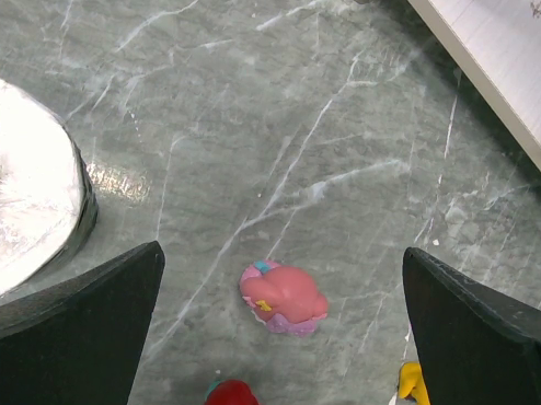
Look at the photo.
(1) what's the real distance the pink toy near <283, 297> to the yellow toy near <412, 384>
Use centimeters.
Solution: roughly 15.1 cm
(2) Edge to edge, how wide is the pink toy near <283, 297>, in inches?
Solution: 1.6 in, roughly.
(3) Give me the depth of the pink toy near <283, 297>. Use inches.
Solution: I'd estimate 10.1 in.
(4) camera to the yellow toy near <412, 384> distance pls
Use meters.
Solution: About 0.334 m.
